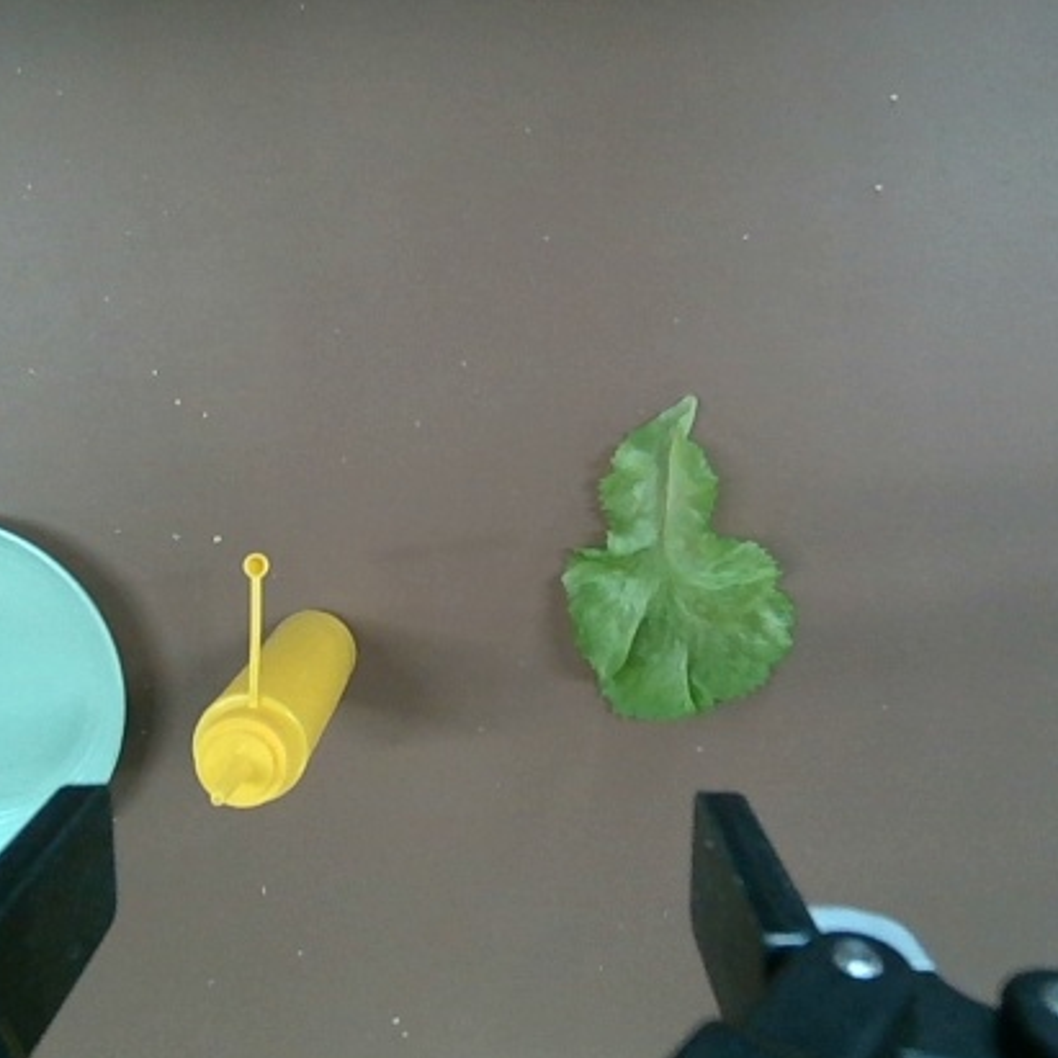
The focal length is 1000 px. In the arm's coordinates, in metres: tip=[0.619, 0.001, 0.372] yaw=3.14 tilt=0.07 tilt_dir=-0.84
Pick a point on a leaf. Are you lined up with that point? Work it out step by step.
Leaf: pixel (680, 608)
Going straight down, the gripper lands at: (483, 518)
Error right in the image: about 0.104 m
Error up in the image: about -0.047 m
Image right, in the arm's axes = (cos(yaw), sin(yaw)) = (cos(3.14), sin(3.14)) = (-1.000, 0.002)
Image up, in the arm's axes = (-sin(yaw), cos(yaw)) = (-0.002, -1.000)
Move = error right * image right + error up * image up = 0.104 * (-1.000, 0.002) + (-0.047) * (-0.002, -1.000) = (-0.104, 0.047) m
Goal = tip + move = (0.619, 0.001) + (-0.104, 0.047) = (0.515, 0.048) m
Length of the move = sqrt((-0.104)^2 + 0.047^2) = 0.114 m
Lined up (within 0.02 m)? 0.114 >= 0.02, so no
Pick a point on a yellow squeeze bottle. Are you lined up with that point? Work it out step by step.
Yellow squeeze bottle: pixel (256, 737)
Going straight down, the gripper lands at: (483, 518)
Error right in the image: about -0.086 m
Error up in the image: about -0.066 m
Image right, in the arm's axes = (cos(yaw), sin(yaw)) = (cos(3.14), sin(3.14)) = (-1.000, 0.002)
Image up, in the arm's axes = (-sin(yaw), cos(yaw)) = (-0.002, -1.000)
Move = error right * image right + error up * image up = -0.086 * (-1.000, 0.002) + (-0.066) * (-0.002, -1.000) = (0.086, 0.066) m
Goal = tip + move = (0.619, 0.001) + (0.086, 0.066) = (0.705, 0.067) m
Length of the move = sqrt(0.086^2 + 0.066^2) = 0.108 m
Lined up (within 0.02 m)? 0.108 >= 0.02, so no
